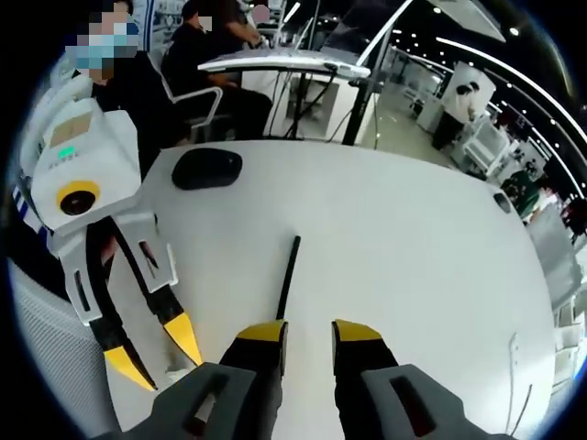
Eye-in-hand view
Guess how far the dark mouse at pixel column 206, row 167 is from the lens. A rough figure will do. Maybe 22 centimetres.
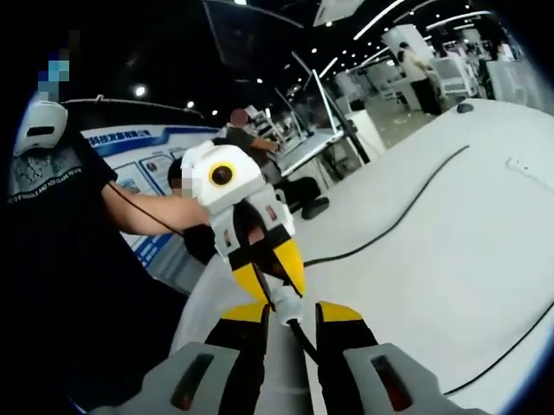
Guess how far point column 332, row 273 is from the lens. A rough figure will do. Maybe 34 centimetres.
